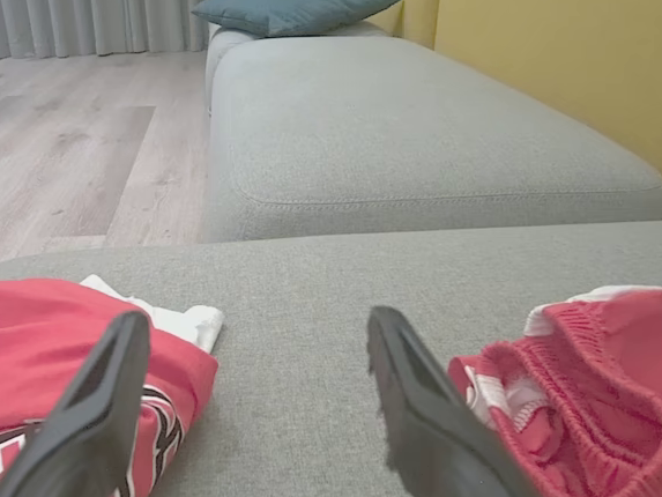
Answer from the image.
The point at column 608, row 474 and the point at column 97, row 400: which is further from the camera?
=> That's the point at column 608, row 474.
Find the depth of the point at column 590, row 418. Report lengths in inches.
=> Roughly 8.8 inches.
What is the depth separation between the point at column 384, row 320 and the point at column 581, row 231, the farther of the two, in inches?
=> Roughly 15.4 inches farther from the camera.
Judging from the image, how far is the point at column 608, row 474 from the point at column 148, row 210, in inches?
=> Just about 51.7 inches.
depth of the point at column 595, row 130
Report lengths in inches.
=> It's about 36.8 inches away.
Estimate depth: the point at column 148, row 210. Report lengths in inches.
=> Maybe 54.3 inches.
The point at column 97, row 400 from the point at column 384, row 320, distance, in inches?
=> Roughly 2.0 inches in a straight line.
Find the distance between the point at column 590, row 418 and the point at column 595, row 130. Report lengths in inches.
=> I get 32.1 inches.
